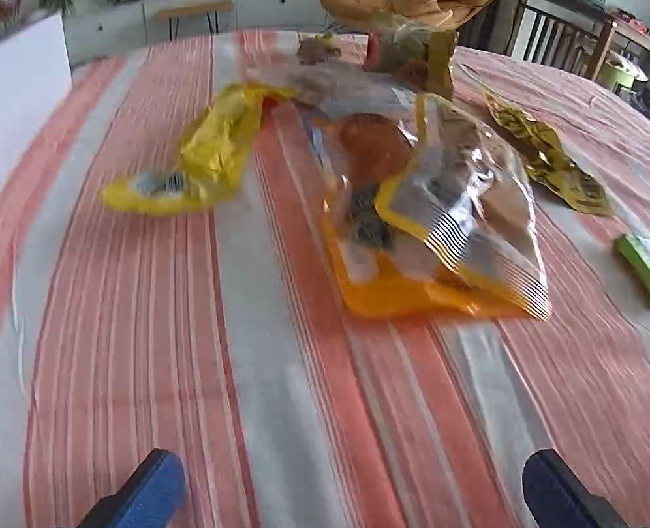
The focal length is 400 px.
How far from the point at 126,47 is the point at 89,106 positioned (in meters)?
2.503

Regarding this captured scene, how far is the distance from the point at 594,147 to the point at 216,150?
0.340 meters

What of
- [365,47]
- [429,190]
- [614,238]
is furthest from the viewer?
[365,47]

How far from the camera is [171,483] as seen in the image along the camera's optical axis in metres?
0.094

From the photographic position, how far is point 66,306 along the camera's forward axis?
0.148 m

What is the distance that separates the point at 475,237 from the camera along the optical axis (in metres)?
0.162

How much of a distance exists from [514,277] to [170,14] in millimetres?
2583

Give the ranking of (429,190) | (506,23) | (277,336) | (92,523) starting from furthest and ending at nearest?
(506,23)
(429,190)
(277,336)
(92,523)

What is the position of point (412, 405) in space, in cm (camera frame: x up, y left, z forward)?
(-4.7, -2.9, 12.5)

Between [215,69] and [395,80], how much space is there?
0.596 ft

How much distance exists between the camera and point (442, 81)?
29.6 cm

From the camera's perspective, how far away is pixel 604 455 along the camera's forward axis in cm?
11.0

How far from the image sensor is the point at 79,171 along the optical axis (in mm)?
226

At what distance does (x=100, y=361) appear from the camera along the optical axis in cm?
13.0

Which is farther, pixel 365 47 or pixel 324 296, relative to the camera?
pixel 365 47

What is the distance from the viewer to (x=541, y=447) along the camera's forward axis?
113 mm

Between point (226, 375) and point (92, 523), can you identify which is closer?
point (92, 523)

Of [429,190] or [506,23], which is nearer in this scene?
[429,190]

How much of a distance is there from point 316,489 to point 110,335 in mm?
97

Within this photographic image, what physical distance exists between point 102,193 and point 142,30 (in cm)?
262.8

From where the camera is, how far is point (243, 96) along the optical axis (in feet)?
0.820

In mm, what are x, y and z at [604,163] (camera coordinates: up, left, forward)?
(105, -249, 296)

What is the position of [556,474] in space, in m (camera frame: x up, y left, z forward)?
(-0.050, -0.057, 0.077)
